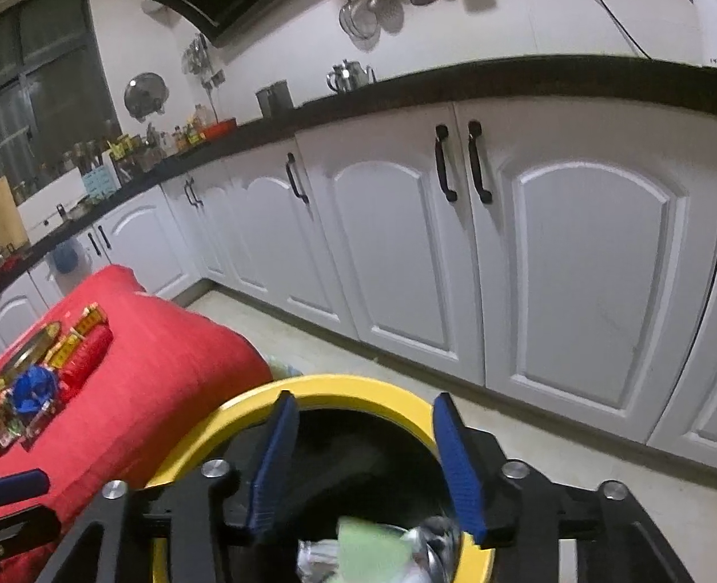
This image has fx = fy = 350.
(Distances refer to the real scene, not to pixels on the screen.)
Input: Length of the straight line joining point 368,416 and point 568,357? Write numbers in words.
Output: Forty-four centimetres
Input: Using depth, how far is point 504,412 from point 336,240? Write numbers in words.
Output: Fifty-seven centimetres
Input: I'm trying to figure out if point 96,117 or point 504,412 is closer to the camera. Which?
Output: Point 504,412
Input: For the log: distance between point 259,127 and point 292,201? Write numbers in words.
Output: Twenty-one centimetres
